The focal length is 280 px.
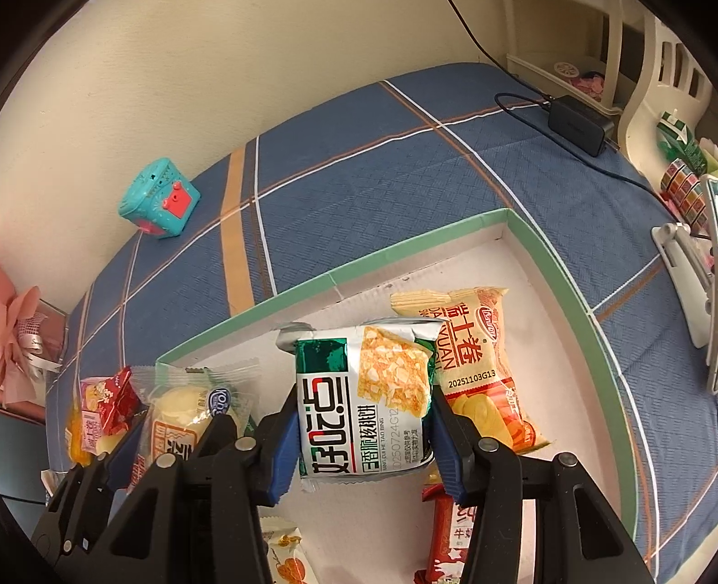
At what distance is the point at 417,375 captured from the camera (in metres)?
0.097

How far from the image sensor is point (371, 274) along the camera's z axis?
0.583 ft

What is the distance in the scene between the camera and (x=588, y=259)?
15.2cm

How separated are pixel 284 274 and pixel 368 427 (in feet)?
0.495

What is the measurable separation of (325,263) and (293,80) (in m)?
0.319

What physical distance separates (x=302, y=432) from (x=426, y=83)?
0.416 meters

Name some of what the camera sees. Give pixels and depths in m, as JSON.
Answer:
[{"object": "red bar", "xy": [449, 542], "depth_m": 0.090}, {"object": "green-and-white walnut biscuit pack", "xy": [365, 402], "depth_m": 0.095}, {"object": "orange egg-roll pack", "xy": [481, 370], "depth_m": 0.110}, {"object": "box", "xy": [403, 250], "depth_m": 0.166}]

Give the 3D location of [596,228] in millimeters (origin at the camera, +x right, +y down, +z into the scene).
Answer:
(187, -56, 158)

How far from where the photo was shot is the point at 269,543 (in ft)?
0.379

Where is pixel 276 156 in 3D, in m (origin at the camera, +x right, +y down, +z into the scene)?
(-0.098, -0.163, 0.297)

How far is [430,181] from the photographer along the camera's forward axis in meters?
0.215

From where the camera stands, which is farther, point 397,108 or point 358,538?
point 397,108

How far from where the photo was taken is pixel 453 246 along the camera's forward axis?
0.172 meters

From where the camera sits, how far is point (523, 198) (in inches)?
7.34

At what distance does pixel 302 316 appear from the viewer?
0.192 meters

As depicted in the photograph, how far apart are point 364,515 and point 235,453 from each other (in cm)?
10.9

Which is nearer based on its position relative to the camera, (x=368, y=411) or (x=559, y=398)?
(x=368, y=411)

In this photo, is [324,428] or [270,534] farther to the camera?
[270,534]
